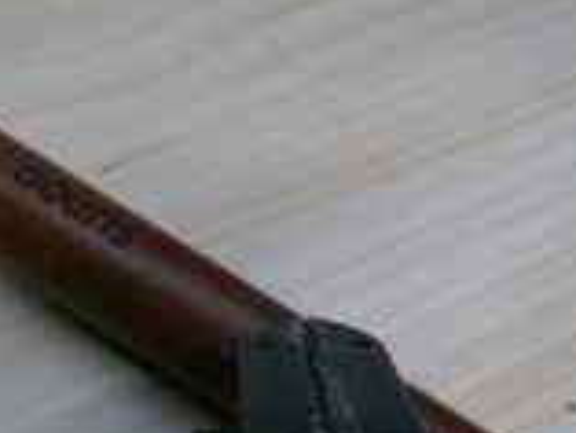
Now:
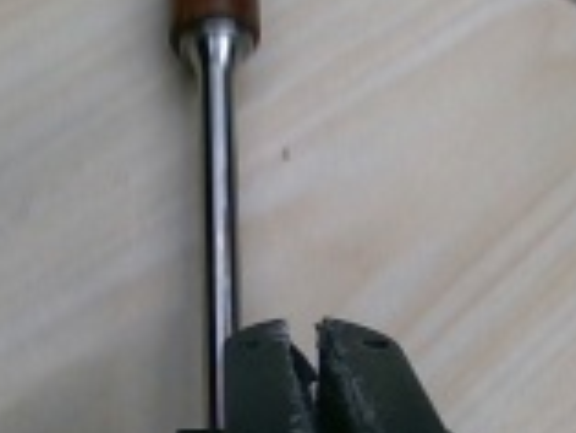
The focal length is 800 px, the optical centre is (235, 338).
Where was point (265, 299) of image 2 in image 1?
out of view
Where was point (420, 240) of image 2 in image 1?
out of view
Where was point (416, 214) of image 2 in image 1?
out of view
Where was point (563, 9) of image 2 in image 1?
out of view
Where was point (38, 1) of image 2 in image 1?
[303, 207]
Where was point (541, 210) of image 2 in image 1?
out of view
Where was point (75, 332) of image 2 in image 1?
out of view
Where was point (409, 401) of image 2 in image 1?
on the gripper
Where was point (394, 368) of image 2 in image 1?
on the gripper
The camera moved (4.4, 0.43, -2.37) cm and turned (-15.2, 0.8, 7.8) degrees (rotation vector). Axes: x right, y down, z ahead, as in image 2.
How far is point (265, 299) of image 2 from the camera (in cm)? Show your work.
In image 1: out of view, so can't triangulate
Depth ≈ 14.9 cm
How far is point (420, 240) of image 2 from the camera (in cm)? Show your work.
In image 1: out of view, so can't triangulate
Depth ≈ 15.5 cm
